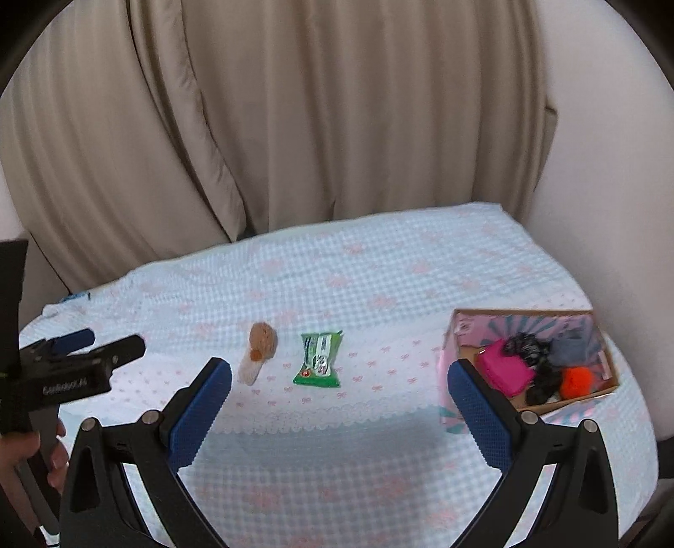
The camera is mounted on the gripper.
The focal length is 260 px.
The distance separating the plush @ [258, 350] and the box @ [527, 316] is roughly 46.9cm.
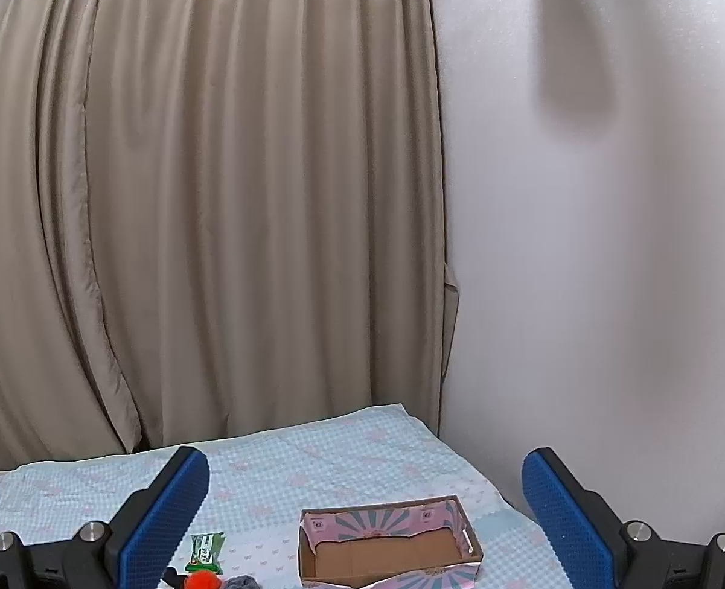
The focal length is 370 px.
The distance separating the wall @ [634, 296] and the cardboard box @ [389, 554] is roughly 72.0cm.
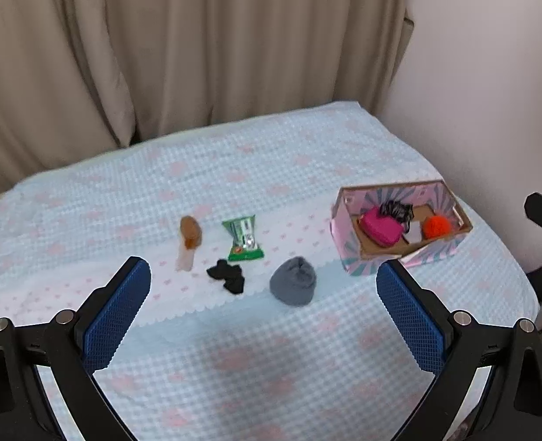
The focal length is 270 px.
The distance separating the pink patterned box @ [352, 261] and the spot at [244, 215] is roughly 28.0cm.
